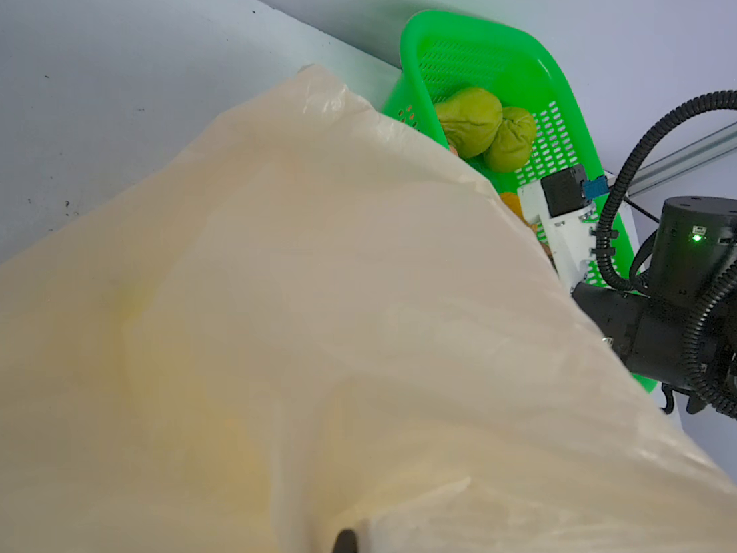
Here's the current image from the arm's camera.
- In terms of depth, which comes first from the camera: point (575, 68) or point (15, 72)?
- Point (15, 72).
- Need the farther of point (123, 101) and point (687, 21) from the camera.
- Point (687, 21).
- the depth at point (605, 67)?
- 0.578 m.
- Need depth of point (24, 215) from the camera.
- 0.266 m.
- At what distance from the camera does point (402, 5) appear?
- 0.463 m.
